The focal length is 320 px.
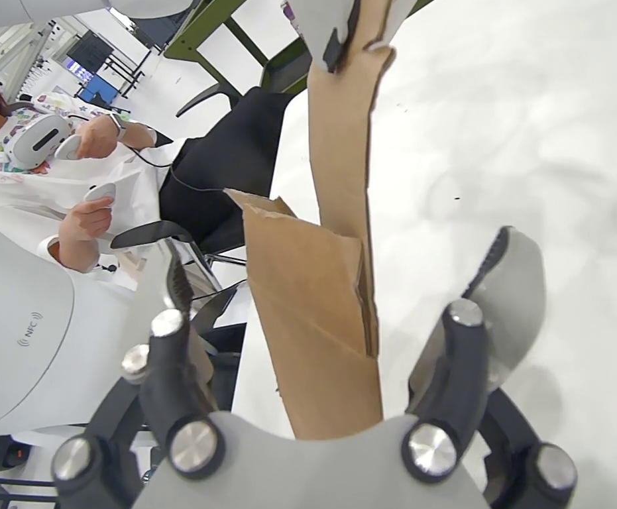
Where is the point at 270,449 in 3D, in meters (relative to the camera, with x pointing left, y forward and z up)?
(0.007, 0.062, -0.036)

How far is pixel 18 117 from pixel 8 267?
0.621 metres

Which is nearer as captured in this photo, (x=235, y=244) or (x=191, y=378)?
(x=191, y=378)

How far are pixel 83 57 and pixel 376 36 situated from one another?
17.983 feet

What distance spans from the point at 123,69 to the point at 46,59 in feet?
3.180

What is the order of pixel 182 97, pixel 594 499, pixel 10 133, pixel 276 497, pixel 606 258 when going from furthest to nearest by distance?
pixel 182 97
pixel 10 133
pixel 606 258
pixel 594 499
pixel 276 497

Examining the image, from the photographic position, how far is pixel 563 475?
0.204 feet

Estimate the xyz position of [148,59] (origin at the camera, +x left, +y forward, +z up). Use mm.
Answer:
(2289, 4318, 2780)

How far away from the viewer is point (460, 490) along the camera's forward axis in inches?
2.18

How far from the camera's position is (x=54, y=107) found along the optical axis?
0.789m

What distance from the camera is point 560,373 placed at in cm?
19.7

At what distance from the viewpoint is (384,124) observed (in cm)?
40.6

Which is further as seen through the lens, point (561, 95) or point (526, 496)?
point (561, 95)

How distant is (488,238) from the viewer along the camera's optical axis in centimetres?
26.3

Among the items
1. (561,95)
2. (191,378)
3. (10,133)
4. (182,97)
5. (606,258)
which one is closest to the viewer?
(191,378)

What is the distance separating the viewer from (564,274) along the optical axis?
21.5cm

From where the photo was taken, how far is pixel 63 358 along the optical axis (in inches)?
15.16

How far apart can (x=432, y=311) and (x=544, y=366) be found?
0.092 m

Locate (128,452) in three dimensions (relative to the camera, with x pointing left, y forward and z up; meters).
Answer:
(0.041, 0.076, -0.045)

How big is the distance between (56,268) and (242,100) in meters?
0.468

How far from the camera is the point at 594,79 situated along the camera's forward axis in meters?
0.239

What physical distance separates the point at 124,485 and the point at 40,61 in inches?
229.69
